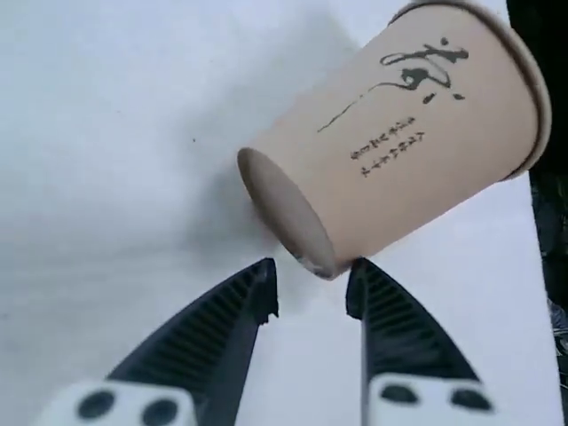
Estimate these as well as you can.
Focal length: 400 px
Question: What's the range from the camera to the spot at (185, 213) in centimetres? Number only.
Answer: 16.1

Question: depth of the spot at (356, 374)
(Unit: centimetres) Number only.
Answer: 19.5

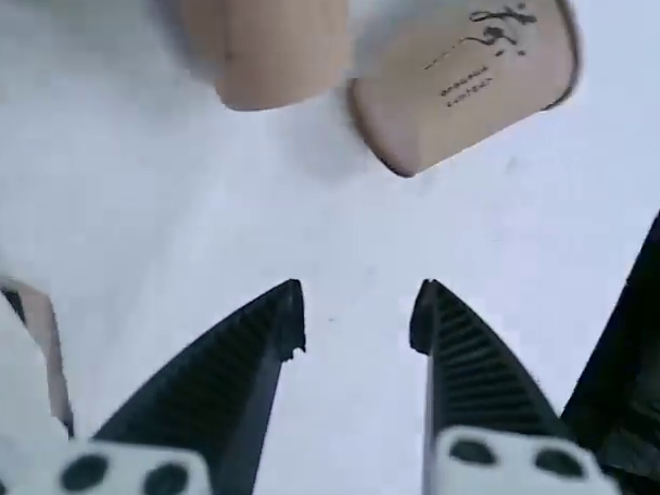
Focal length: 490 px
Question: What's the range from the camera to the spot at (318, 366) in centimetres? Number only.
Answer: 28.4

Question: depth of the spot at (506, 206)
(Unit: centimetres) Number only.
Answer: 34.3

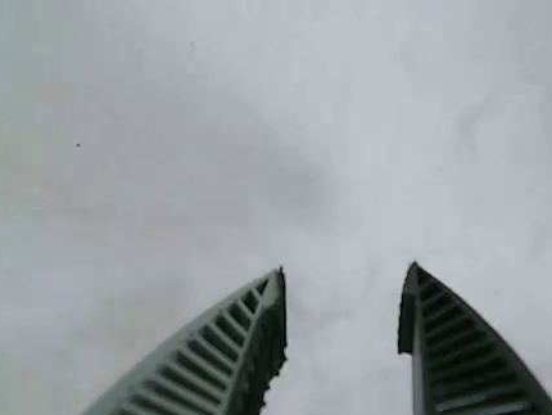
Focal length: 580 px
Question: What's the range from the camera to the spot at (84, 365) in centimetres? Number only.
Answer: 14.8

Question: depth of the spot at (206, 307)
(Unit: centimetres) Number only.
Answer: 14.4

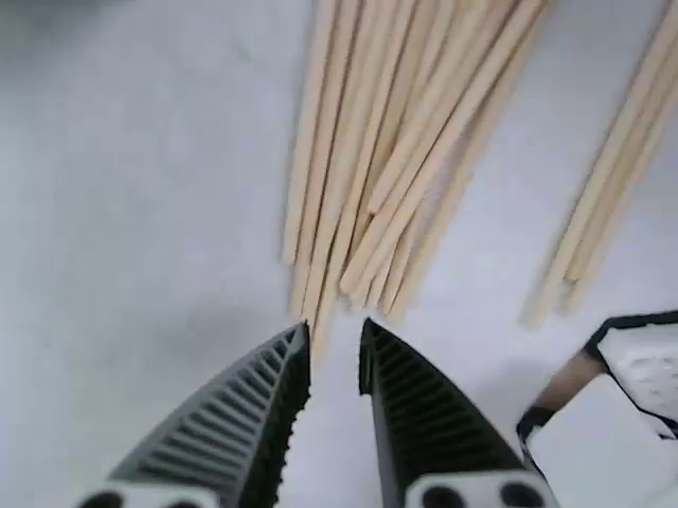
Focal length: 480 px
Question: What's the range from the camera to the spot at (245, 272) in centimetres? Number only.
Answer: 17.5

Question: depth of the spot at (145, 393)
(Unit: centimetres) Number only.
Answer: 19.9

